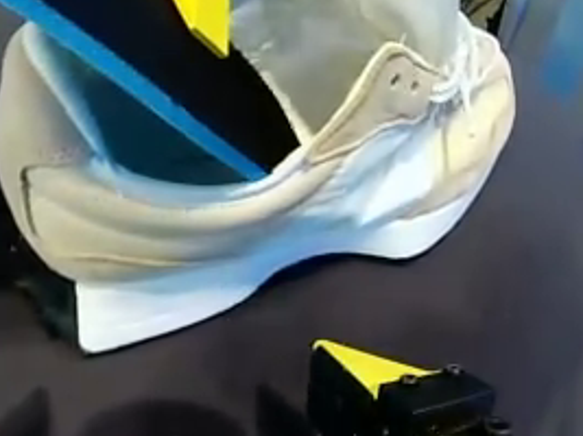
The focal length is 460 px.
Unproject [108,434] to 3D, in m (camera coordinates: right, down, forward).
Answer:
(-0.065, 0.087, 0.156)

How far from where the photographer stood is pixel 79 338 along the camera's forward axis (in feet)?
0.526

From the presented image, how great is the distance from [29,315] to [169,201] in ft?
0.330

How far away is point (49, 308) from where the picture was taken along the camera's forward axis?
17.4 centimetres

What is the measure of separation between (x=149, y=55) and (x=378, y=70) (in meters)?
0.071

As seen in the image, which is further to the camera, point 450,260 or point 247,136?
point 450,260

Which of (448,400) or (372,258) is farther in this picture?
(372,258)

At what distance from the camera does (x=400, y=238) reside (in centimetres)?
21.2

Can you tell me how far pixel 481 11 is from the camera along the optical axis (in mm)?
2123

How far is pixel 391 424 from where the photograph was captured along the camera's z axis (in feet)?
0.268

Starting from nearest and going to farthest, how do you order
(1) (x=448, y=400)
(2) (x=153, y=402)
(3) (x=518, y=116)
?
1. (1) (x=448, y=400)
2. (2) (x=153, y=402)
3. (3) (x=518, y=116)

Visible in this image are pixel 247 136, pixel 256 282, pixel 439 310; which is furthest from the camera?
pixel 439 310

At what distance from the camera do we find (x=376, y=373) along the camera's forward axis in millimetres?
100

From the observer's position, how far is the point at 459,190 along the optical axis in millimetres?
215

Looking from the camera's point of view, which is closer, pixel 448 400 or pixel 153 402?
pixel 448 400

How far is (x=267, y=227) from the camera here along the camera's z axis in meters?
0.157

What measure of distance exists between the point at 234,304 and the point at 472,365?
120 millimetres

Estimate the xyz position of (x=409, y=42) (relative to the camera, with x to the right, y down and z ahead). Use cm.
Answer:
(5.2, -6.8, 17.6)

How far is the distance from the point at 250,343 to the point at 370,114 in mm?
105

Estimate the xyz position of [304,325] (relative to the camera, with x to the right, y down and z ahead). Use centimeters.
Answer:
(0.7, 4.7, 20.0)

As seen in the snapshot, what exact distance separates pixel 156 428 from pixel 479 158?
187 mm

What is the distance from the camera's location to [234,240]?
15.5cm

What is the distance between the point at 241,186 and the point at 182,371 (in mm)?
86
